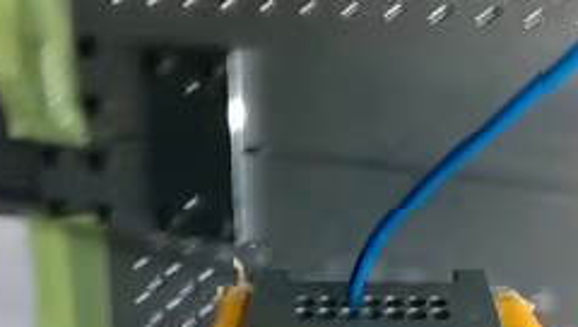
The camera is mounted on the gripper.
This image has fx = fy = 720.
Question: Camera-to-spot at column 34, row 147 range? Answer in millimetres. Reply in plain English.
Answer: I'd say 415 millimetres.

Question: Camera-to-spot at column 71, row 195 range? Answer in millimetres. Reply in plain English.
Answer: I'd say 409 millimetres.

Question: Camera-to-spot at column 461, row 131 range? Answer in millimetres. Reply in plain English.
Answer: I'd say 312 millimetres.

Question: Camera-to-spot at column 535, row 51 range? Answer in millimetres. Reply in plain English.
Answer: I'd say 292 millimetres.

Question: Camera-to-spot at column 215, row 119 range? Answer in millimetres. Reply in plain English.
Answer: I'd say 359 millimetres.

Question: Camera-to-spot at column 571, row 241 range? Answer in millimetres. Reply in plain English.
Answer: I'd say 300 millimetres.

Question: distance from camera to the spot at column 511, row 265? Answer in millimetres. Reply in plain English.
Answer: The spot at column 511, row 265 sits about 313 millimetres away.

